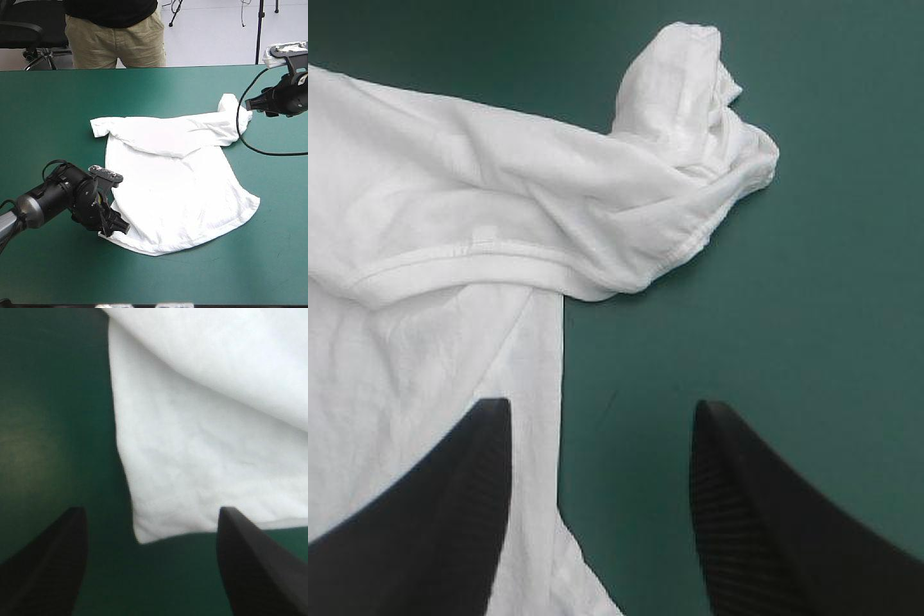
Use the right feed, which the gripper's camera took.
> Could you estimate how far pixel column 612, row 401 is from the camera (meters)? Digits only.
0.377
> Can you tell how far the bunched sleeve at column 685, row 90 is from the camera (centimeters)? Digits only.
37.2
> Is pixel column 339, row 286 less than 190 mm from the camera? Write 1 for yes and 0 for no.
0
